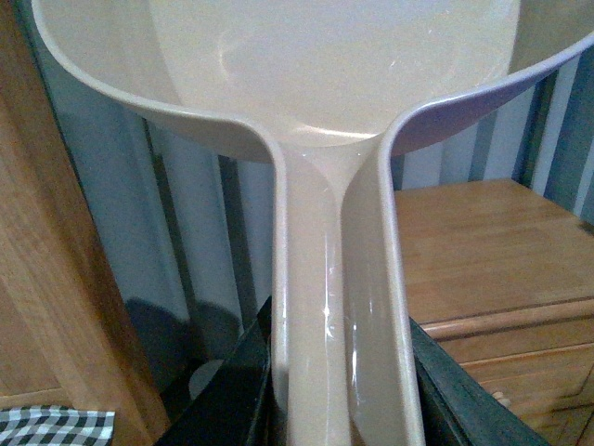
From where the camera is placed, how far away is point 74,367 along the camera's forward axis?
0.334 m

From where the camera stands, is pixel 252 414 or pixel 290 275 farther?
pixel 290 275

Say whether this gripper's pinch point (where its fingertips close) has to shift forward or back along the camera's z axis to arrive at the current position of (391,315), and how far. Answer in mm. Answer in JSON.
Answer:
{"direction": "back", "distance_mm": 29}

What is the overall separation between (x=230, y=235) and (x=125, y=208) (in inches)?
8.65

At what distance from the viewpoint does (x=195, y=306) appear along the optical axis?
34.20 inches

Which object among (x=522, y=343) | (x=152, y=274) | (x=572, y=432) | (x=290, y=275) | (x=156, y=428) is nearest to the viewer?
(x=290, y=275)

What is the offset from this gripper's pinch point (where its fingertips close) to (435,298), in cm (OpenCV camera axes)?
(18.2, 7.5, 40.4)

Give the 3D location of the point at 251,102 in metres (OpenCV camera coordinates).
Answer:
(-0.022, -0.060, 0.177)

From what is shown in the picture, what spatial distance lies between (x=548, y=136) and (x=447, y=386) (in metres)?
0.873

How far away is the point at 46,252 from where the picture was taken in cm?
28.3

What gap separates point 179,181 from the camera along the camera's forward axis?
71.6 centimetres

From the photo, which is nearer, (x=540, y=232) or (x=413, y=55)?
(x=413, y=55)

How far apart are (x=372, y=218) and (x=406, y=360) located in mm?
32

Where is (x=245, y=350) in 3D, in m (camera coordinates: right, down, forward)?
(-0.010, 0.025, 0.074)

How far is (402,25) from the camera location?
0.566 ft

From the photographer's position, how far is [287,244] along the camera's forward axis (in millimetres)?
85

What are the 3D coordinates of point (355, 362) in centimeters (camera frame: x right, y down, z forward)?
(1.4, 3.1, 8.4)

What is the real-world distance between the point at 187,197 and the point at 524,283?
0.594 meters

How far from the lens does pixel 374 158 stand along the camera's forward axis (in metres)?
0.088

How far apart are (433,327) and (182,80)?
41.0 cm

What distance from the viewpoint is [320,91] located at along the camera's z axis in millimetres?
174

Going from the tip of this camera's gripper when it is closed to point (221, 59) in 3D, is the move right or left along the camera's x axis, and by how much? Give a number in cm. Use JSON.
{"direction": "left", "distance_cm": 4.6}

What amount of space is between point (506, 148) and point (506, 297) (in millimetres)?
443

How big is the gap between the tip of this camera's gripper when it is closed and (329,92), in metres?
0.111

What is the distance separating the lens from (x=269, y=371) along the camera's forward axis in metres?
0.070

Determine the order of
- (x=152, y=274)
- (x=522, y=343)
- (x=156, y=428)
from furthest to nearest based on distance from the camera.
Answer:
1. (x=152, y=274)
2. (x=522, y=343)
3. (x=156, y=428)

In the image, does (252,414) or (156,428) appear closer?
(252,414)
